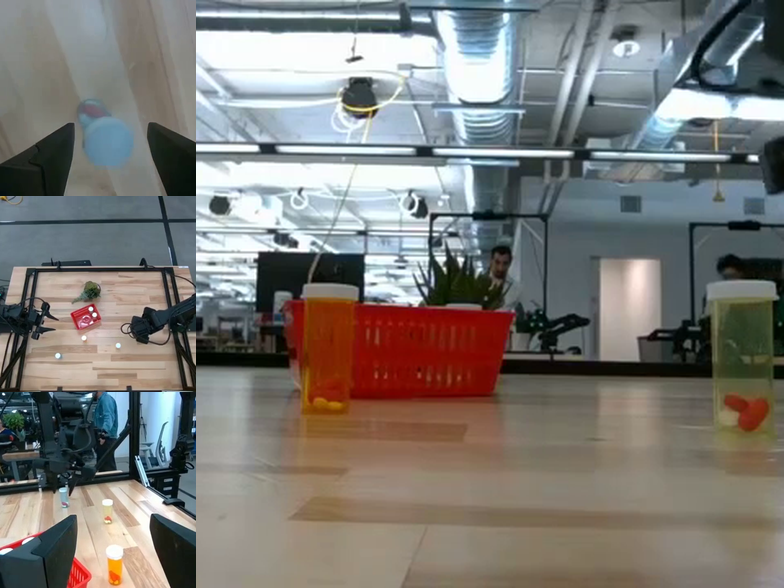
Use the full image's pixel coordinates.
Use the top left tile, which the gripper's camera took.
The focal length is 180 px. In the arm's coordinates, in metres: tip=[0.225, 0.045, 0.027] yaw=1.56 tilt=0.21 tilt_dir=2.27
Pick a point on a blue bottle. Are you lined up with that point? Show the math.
Blue bottle: pixel (105, 138)
Where the gripper would land: (112, 129)
Offset right in the picture ≈ -0.006 m
Offset up in the picture ≈ -0.004 m
Picture right, in the arm's axes = (cos(yaw), sin(yaw)) = (cos(1.56), sin(1.56)) = (0.011, 1.000)
Picture up, in the arm's axes = (-sin(yaw), cos(yaw)) = (-1.000, 0.011)
Move = offset right * picture right + offset up * picture up = -0.006 * (0.011, 1.000) + (-0.004) * (-1.000, 0.011) = (0.004, -0.006) m
New position = tip + move = (0.225, 0.045) + (0.004, -0.006) = (0.229, 0.039) m
Distance to move = sqrt(0.004^2 + (-0.006)^2) = 0.007 m
Lined up (within 0.02 m)? 0.007 < 0.02, so yes
